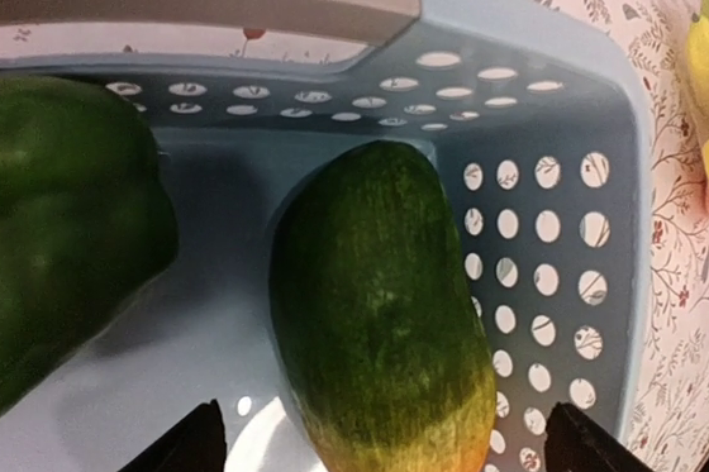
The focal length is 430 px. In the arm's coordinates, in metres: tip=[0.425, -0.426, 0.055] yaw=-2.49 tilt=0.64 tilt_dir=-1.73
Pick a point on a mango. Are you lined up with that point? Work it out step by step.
Mango: pixel (370, 306)
Going straight down, the gripper lands at: (386, 430)
Gap right in the image ~ -0.003 m
Gap up in the image ~ 0.031 m
Image right, in the arm's axes = (cos(yaw), sin(yaw)) = (cos(-2.49), sin(-2.49)) = (-0.795, -0.606)
Image up, in the arm's axes = (-sin(yaw), cos(yaw)) = (0.606, -0.795)
Move = gap right * image right + gap up * image up = -0.003 * (-0.795, -0.606) + 0.031 * (0.606, -0.795) = (0.021, -0.023) m
Goal = tip + move = (0.425, -0.426) + (0.021, -0.023) = (0.446, -0.449) m
Distance to move = sqrt(0.021**2 + (-0.023)**2) = 0.031 m
Lined up (within 0.02 m)? 0.031 >= 0.02, so no
